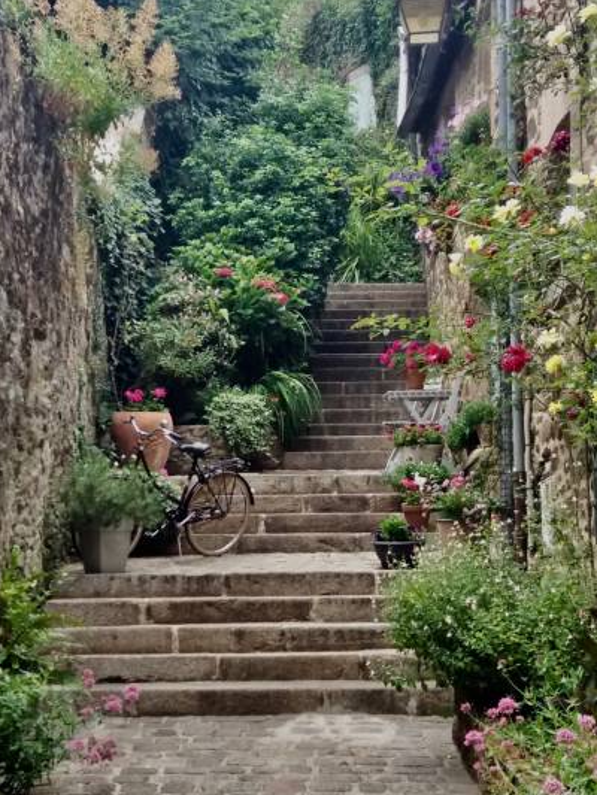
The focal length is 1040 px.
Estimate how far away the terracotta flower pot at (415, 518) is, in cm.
822.7
